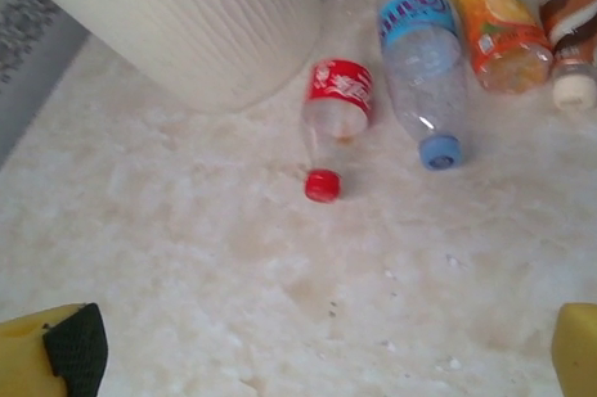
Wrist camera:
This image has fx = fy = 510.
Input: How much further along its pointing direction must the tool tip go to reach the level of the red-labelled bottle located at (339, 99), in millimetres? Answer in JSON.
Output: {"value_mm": 348}
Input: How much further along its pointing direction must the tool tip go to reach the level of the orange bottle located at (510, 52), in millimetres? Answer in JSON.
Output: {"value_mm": 319}
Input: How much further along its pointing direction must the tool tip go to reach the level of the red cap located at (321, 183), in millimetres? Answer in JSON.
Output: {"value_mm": 297}
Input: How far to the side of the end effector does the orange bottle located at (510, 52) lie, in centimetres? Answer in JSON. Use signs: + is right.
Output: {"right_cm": 14.6}
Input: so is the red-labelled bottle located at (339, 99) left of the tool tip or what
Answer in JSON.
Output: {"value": false}
